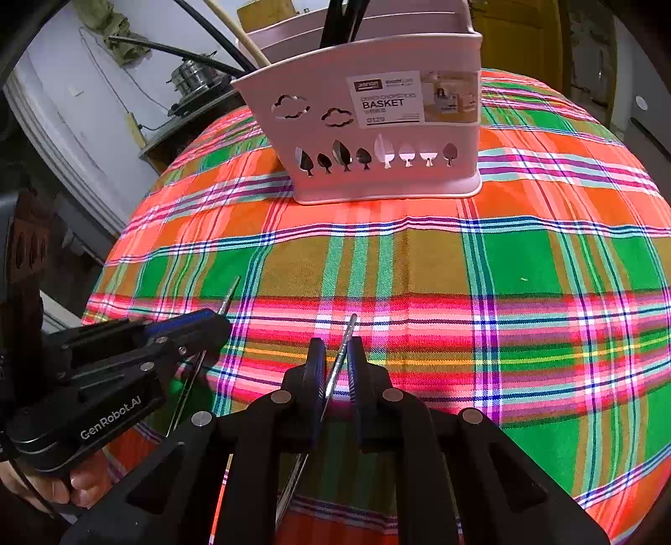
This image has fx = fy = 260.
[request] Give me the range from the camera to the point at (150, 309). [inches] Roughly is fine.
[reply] Approximately 8 in.
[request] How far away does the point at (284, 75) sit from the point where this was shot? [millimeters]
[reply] Maybe 106 mm.
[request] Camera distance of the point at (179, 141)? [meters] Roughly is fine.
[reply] The point at (179, 141) sits about 1.12 m away.
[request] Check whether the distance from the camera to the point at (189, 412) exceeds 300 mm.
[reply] No
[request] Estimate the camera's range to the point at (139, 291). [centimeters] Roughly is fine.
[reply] The camera is 21 cm from the point at (139, 291).
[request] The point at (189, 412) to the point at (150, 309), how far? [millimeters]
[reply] Somewhere around 114 mm.
